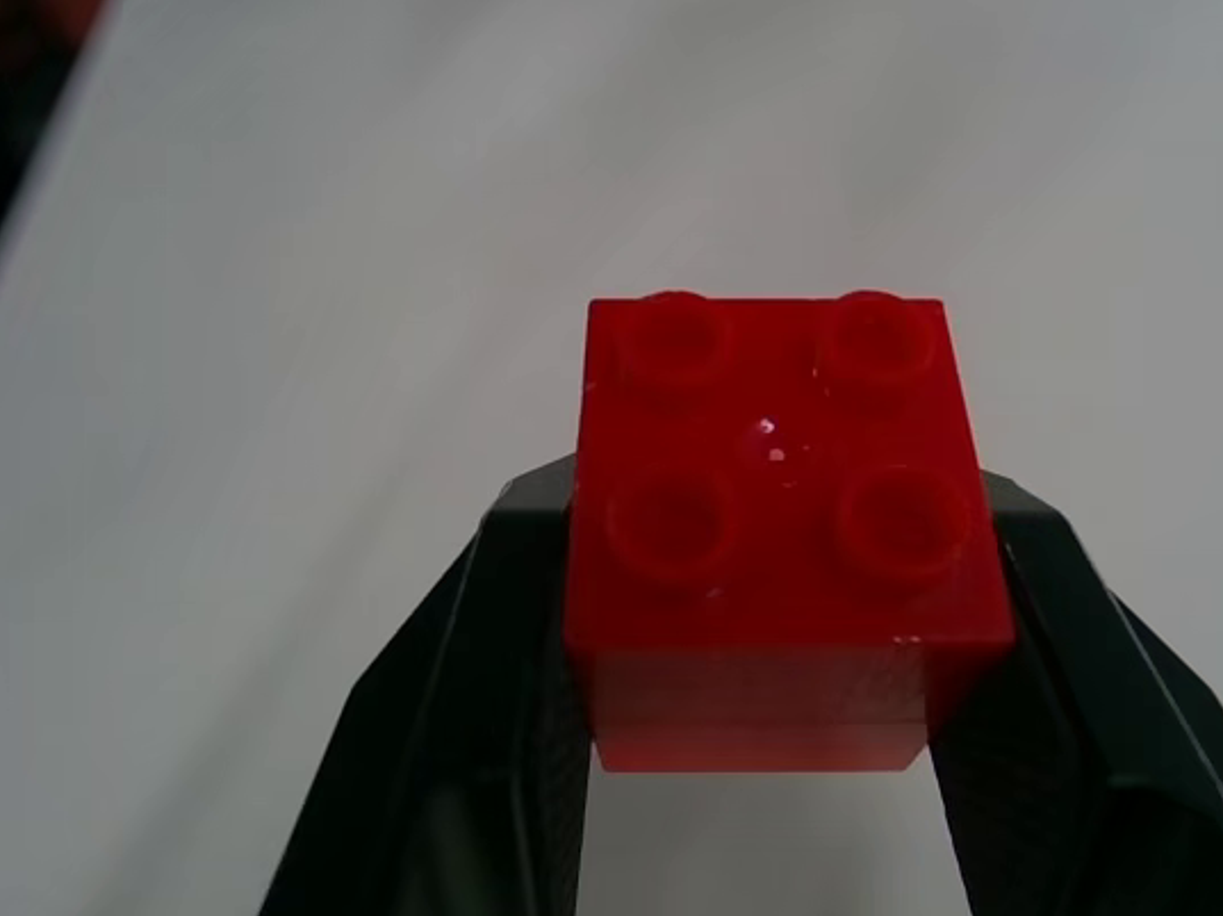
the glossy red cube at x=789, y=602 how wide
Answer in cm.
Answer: approximately 3.2 centimetres
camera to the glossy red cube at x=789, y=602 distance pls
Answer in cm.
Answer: approximately 6.4 centimetres
